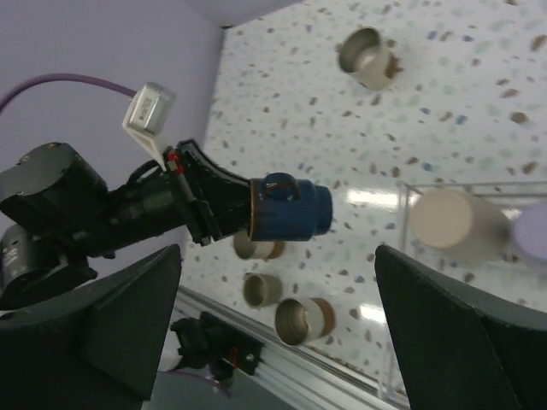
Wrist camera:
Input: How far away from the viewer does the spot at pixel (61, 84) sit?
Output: 0.690 metres.
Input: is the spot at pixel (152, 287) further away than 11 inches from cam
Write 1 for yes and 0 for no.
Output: 0
